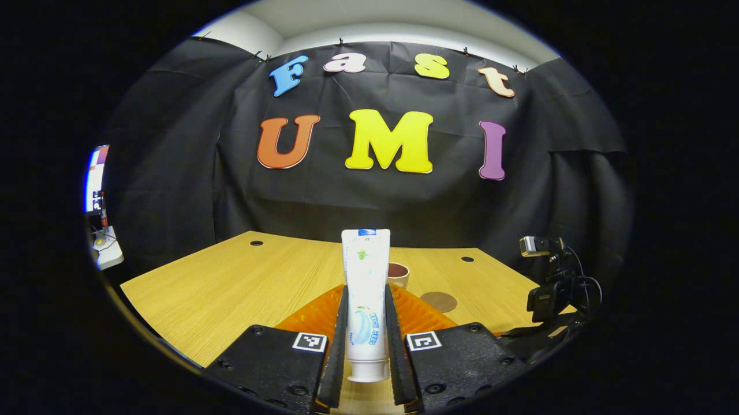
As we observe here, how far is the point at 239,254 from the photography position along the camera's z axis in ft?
1.528

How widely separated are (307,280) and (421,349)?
40.4cm

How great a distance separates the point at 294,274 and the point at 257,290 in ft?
0.392

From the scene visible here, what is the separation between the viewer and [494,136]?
0.613 m

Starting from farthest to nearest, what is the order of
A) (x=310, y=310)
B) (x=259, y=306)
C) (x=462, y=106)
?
1. (x=462, y=106)
2. (x=259, y=306)
3. (x=310, y=310)

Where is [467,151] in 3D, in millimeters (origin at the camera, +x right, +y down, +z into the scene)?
(421, -291, 659)

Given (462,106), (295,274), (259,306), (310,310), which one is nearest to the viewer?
(310,310)

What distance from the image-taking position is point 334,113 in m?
0.663

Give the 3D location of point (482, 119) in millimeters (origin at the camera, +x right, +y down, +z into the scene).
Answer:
(523, -482, 619)

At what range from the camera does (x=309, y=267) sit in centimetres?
47.1

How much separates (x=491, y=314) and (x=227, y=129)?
46.25 inches

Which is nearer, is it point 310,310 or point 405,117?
point 310,310

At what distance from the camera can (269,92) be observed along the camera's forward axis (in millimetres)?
634

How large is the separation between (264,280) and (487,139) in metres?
0.977

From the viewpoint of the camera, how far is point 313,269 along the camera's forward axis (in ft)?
1.533

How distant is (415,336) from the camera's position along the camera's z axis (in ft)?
0.212

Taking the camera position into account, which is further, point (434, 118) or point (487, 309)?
point (434, 118)

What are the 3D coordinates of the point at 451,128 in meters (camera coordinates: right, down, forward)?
(0.357, -0.410, 0.654)

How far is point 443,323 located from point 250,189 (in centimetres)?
86.6

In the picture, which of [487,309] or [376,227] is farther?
[376,227]

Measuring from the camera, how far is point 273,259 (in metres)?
0.488

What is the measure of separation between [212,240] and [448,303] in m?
0.909

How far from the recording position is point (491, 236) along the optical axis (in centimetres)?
72.2
